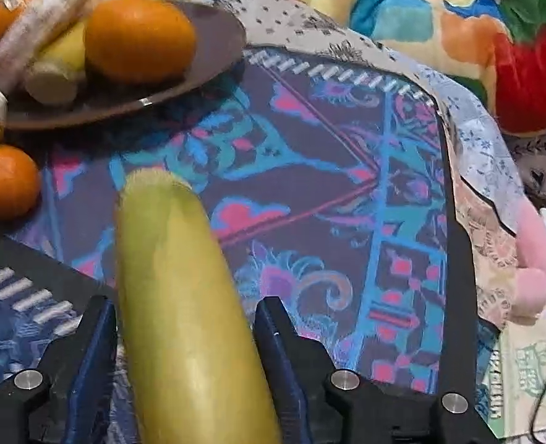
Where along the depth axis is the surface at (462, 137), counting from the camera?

412 millimetres

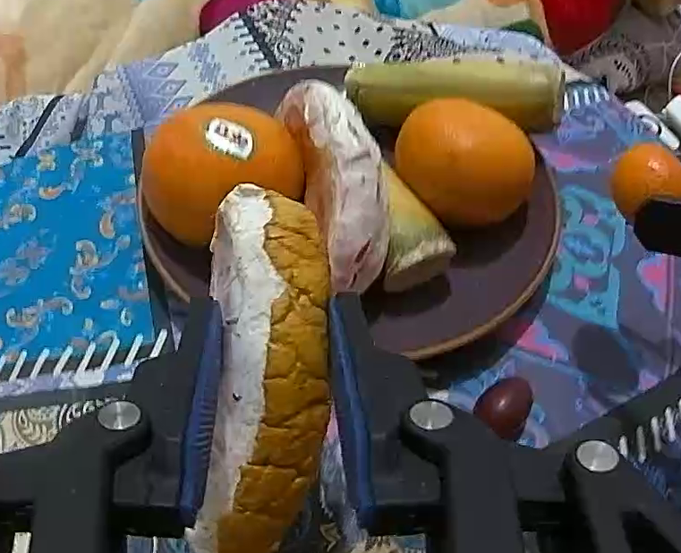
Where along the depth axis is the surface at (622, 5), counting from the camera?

558 millimetres

